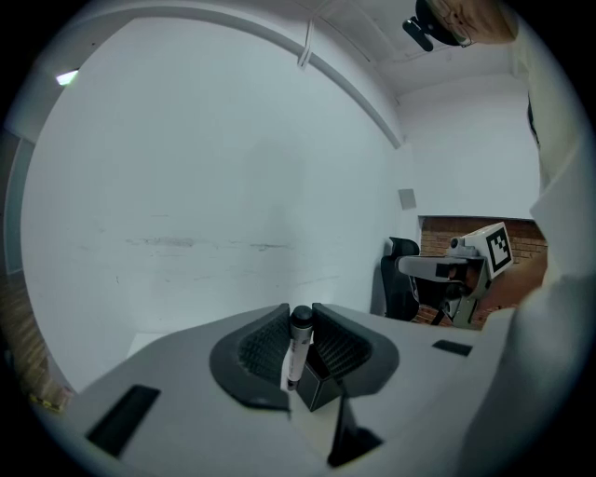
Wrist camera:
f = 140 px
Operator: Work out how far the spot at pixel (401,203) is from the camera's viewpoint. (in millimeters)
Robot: about 1229 mm
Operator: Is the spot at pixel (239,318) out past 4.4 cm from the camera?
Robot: yep
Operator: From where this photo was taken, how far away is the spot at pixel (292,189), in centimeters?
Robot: about 49.9 cm
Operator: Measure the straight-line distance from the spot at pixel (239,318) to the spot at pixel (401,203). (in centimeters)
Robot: about 162.8 cm
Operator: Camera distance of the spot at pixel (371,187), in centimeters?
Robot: about 83.7 cm
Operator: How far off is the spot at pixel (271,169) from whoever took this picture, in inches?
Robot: about 17.5 in
